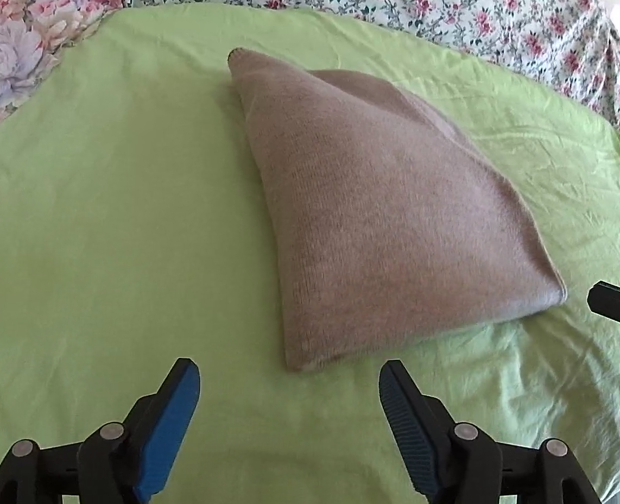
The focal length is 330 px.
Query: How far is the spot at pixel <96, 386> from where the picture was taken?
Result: 144 mm.
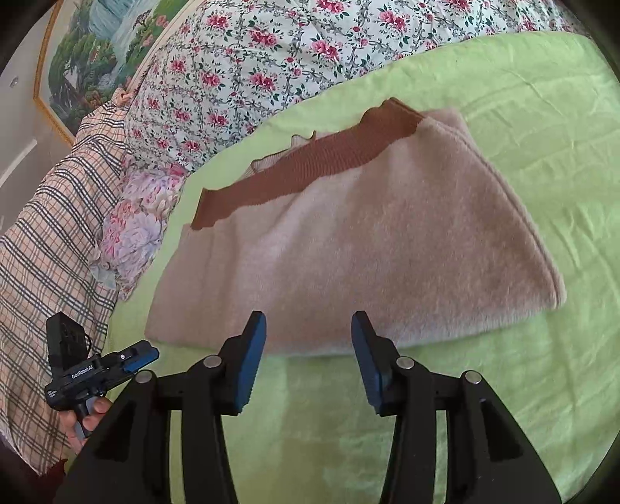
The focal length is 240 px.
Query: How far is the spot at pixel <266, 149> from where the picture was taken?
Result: 406 mm.
